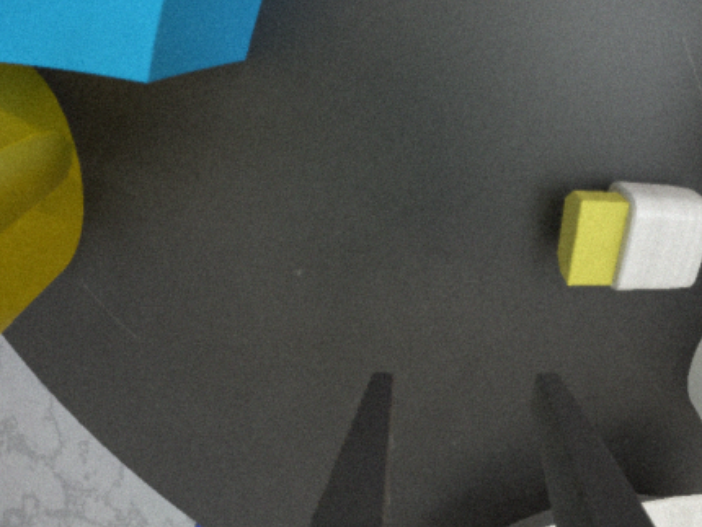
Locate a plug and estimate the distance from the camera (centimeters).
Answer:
(634, 237), 7.2 centimeters

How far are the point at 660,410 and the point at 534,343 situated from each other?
0.208 feet

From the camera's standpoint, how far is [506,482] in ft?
0.456

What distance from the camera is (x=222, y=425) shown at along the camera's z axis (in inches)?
5.41

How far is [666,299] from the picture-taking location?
9.3 cm

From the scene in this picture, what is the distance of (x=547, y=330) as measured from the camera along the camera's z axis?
0.103m

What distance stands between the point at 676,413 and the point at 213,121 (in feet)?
0.551

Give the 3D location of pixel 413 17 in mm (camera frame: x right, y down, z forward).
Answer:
(10, -47, 72)

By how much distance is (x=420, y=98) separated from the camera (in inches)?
3.14

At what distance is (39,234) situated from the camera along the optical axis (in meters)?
0.085

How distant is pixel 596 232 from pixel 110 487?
0.474m

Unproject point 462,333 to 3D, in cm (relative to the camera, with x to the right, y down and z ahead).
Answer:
(2.8, 1.8, 10.6)

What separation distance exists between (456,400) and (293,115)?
89 millimetres

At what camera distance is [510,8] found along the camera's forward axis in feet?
0.224

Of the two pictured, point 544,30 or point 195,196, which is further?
point 195,196

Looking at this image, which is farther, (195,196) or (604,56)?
(195,196)

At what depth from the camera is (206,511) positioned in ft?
0.581
